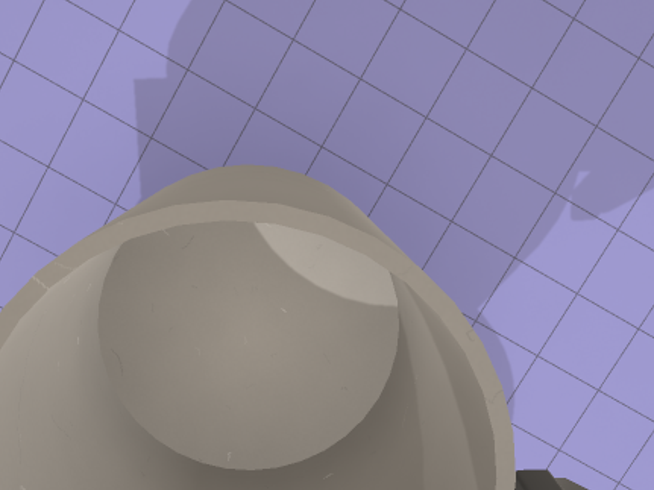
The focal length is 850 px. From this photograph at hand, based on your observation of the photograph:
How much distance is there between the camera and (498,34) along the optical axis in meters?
0.226

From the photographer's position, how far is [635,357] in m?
0.241

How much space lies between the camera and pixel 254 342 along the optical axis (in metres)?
0.230

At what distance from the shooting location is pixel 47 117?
0.726 ft

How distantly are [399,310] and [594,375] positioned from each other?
0.060 m

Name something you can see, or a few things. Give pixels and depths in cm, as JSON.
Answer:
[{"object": "mug", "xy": [231, 401], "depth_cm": 23.2}]

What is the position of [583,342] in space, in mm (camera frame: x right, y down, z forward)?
(71, 27, 240)

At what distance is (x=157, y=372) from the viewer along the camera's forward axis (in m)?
0.229

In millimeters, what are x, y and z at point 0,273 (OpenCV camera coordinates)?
(-89, 8, 226)

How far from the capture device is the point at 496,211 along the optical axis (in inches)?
9.17

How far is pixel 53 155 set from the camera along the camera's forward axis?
22.3 centimetres

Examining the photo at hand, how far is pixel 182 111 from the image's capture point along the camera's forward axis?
0.733ft
